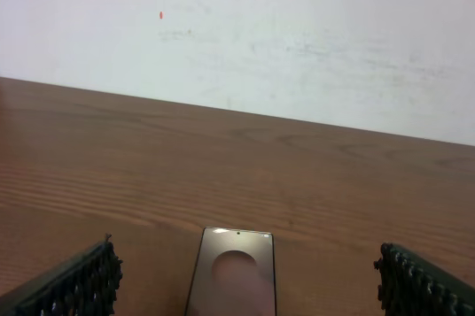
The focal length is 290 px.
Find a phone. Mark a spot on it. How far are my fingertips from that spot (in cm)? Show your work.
Where the fingertips would meet: pixel (253, 259), depth ≈ 9.5 cm
Phone: pixel (233, 281), depth ≈ 27.0 cm
Ahead = object depth - fingertip depth = 27.0 - 9.5 = 17.5 cm
Right of the fingertips ≈ -2.1 cm
Down from the fingertips ≈ 8.4 cm
Distance = √(ahead² + right² + down²) = √(17.5² + (-2.1)² + 8.4²) = 19.5 cm
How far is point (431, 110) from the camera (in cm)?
61.3
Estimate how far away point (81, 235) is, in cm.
29.0
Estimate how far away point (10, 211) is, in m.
0.302
